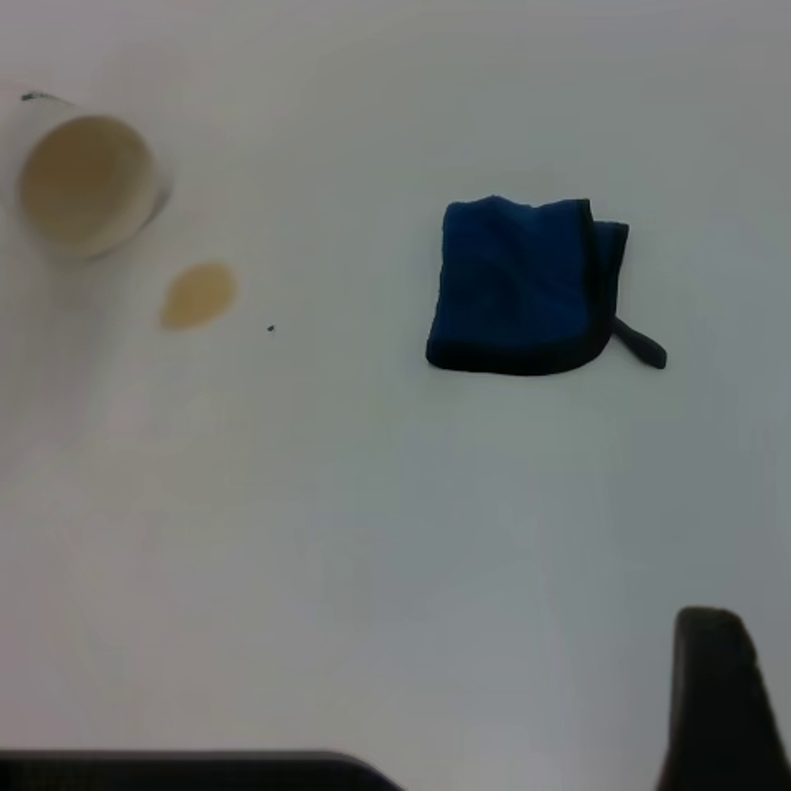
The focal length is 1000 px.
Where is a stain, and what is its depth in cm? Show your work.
Position in the image: (203, 292)
Opposite edges: (160, 314), (232, 278)
Size in the image = √((232 − 160)² + (314 − 278)²) = 80 px
Physical size ≈ 4.8 cm
Distance = focal length × physical size ÷ size in the image = 1000 × 4.8 ÷ 80 = 60.0 cm
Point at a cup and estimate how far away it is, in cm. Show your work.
Position in the image: (83, 177)
Opposite edges: (49, 245), (93, 112)
Size in the image = √((93 − 49)² + (245 − 112)²) = 140 px
Physical size ≈ 8.5 cm
Distance = focal length × physical size ÷ size in the image = 1000 × 8.5 ÷ 140 = 60.7 cm
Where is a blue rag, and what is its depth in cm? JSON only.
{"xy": [529, 279], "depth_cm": 59.1}
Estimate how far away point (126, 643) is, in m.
0.50
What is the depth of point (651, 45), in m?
0.72
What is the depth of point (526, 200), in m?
0.64
